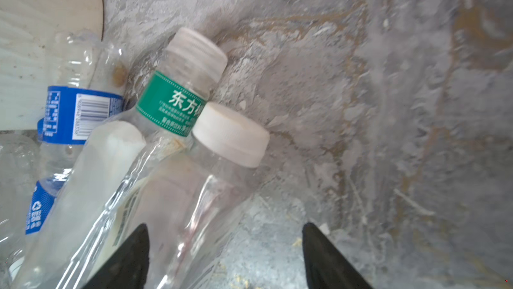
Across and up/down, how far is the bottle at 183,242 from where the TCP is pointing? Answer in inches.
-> Left: 0.7 in, down: 0.1 in.
